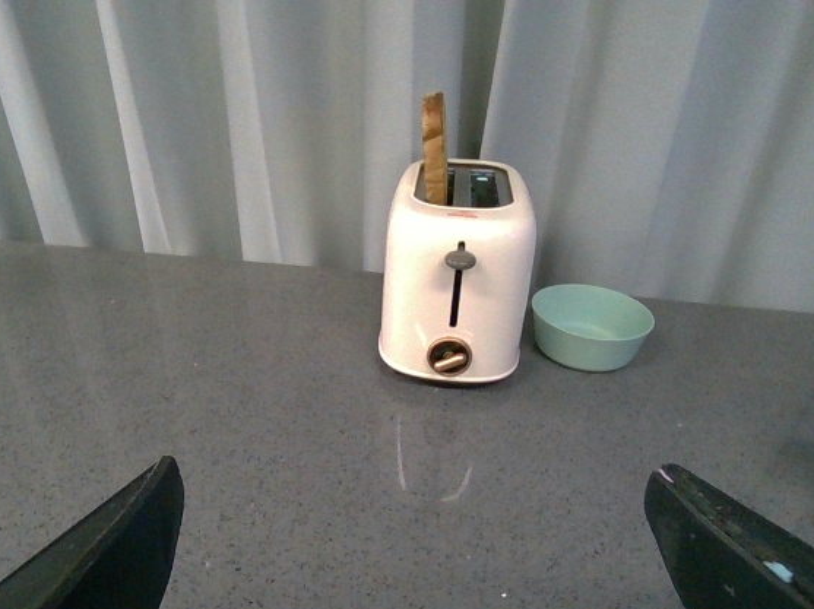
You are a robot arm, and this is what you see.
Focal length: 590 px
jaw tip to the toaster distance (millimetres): 370
